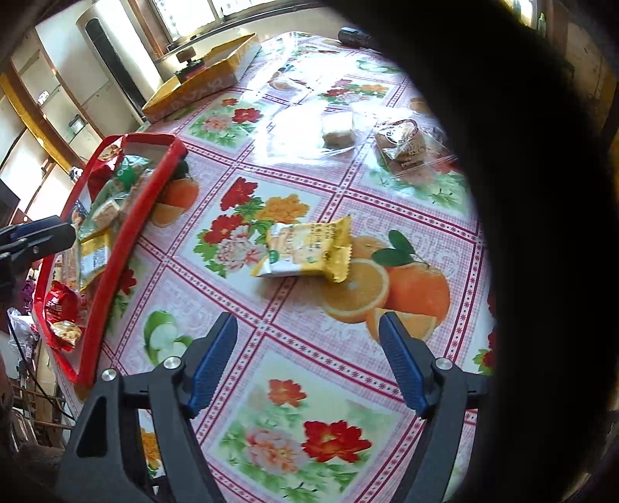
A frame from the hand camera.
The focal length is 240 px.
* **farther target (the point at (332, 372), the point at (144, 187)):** the point at (144, 187)
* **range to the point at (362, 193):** 7.3 inches
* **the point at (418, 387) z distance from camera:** 2.6 inches
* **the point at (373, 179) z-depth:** 7.4 inches
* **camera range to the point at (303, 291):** 6.3 inches
